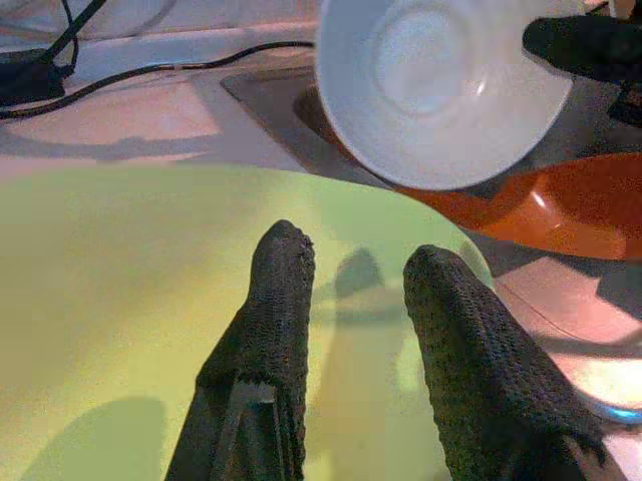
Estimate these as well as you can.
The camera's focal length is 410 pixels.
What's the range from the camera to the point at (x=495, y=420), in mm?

56mm

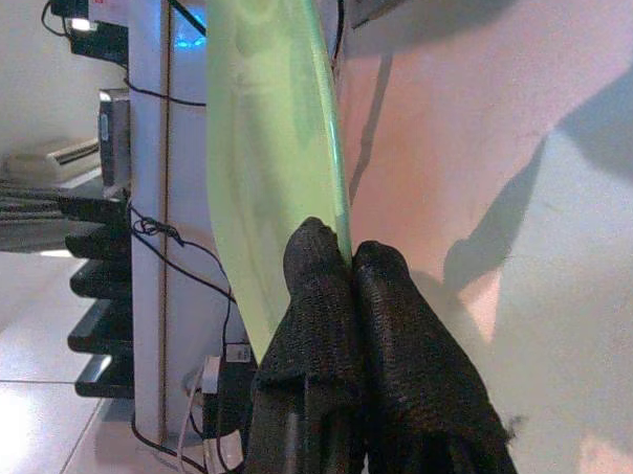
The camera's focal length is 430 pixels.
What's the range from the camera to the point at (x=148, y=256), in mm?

566mm

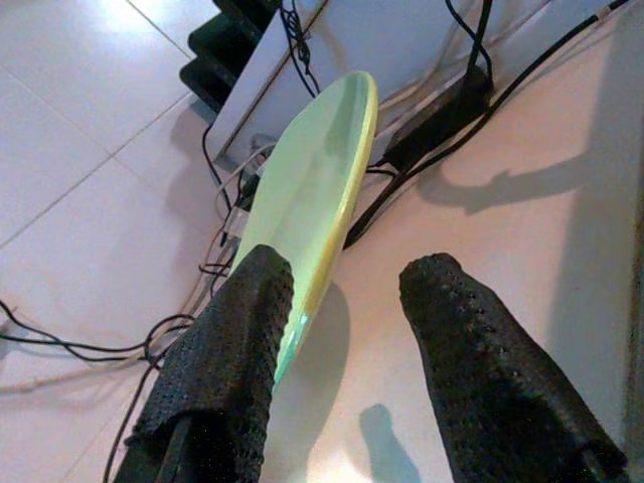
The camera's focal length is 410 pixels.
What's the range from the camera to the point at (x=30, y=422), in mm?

566mm

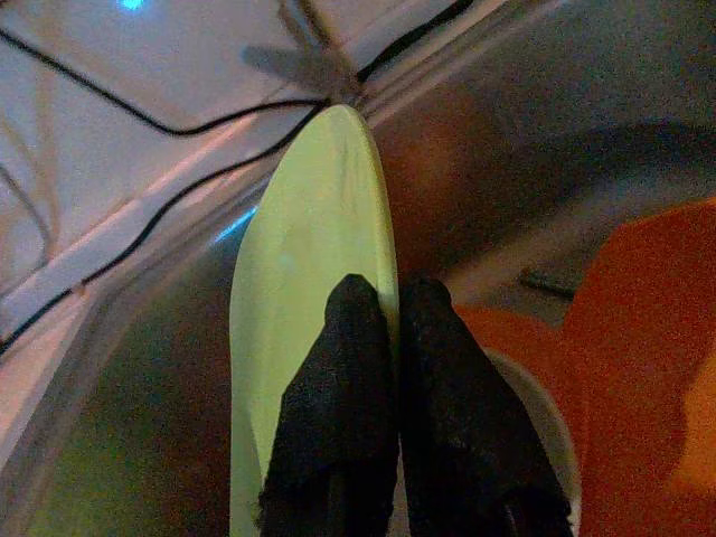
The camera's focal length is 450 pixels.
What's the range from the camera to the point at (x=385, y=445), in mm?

58mm

